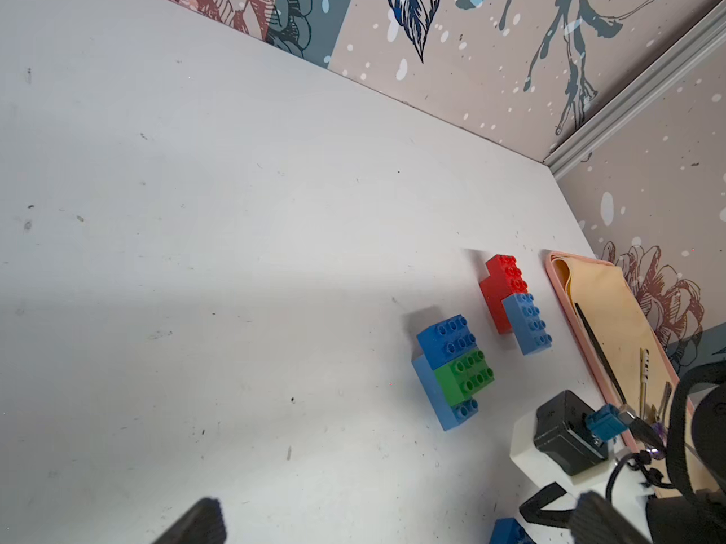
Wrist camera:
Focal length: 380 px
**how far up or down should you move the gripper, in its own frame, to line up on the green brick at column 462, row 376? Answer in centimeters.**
11.4 centimeters down

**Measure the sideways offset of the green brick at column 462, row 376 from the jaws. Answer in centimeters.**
5.7 centimeters right

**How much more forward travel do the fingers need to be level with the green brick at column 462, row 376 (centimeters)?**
19.4 centimeters

